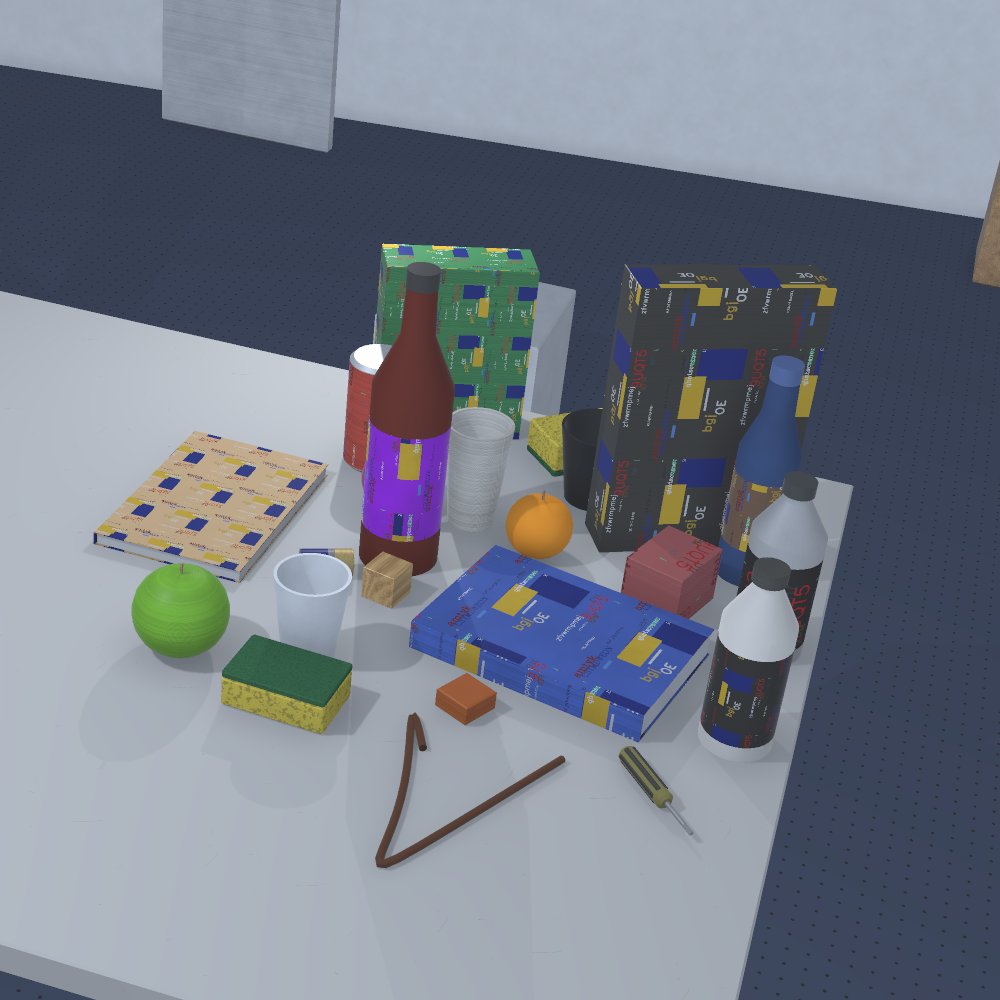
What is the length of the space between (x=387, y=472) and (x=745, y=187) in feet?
11.83

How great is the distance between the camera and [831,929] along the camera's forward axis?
252.6 cm

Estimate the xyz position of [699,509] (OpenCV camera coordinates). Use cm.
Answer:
(19.7, 0.9, 176.0)

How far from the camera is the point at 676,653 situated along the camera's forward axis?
5.177 ft

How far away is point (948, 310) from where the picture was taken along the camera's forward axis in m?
4.45

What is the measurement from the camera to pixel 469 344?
6.131 ft

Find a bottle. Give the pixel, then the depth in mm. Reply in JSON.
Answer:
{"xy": [409, 434], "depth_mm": 1607}

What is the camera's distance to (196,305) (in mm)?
4024

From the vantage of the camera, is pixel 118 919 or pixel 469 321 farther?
pixel 469 321

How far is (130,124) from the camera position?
4.95 meters

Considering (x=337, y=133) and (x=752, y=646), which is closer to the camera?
(x=752, y=646)

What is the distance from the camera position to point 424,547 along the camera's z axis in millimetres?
1680

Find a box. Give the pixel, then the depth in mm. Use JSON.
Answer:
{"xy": [695, 389], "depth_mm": 1684}

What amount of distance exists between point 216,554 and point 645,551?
401 mm

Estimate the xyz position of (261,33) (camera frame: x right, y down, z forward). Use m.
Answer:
(-0.644, -1.259, 4.809)

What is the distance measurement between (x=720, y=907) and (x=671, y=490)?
50.3 centimetres

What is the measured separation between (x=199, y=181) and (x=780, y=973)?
2.91 meters

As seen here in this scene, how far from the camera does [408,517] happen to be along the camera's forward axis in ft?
5.42

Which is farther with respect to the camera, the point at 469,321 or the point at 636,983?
the point at 469,321
